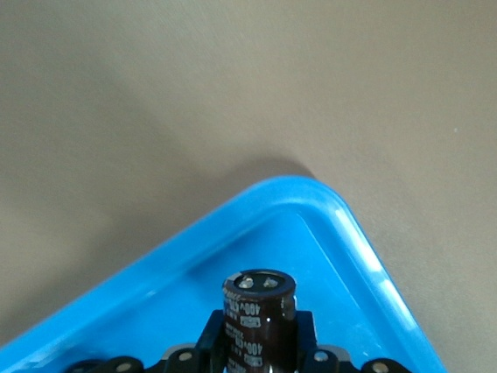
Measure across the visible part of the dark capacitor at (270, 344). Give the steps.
Actual span: about 2.8 cm
Endpoints: (227, 346), (297, 343)
Span in pixels = sqrt((297 - 227)^2 + (346 - 343)^2) = 70 px
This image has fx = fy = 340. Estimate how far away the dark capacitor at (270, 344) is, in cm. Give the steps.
Depth = focal length * actual span / span in pixels = 340 * 2.8 / 70 = 13.6 cm
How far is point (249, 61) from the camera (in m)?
0.18
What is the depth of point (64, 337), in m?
0.18
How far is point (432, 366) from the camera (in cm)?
19.1
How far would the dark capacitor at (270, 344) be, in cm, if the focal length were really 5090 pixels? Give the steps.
Depth = focal length * actual span / span in pixels = 5090 * 2.8 / 70 = 203.6 cm
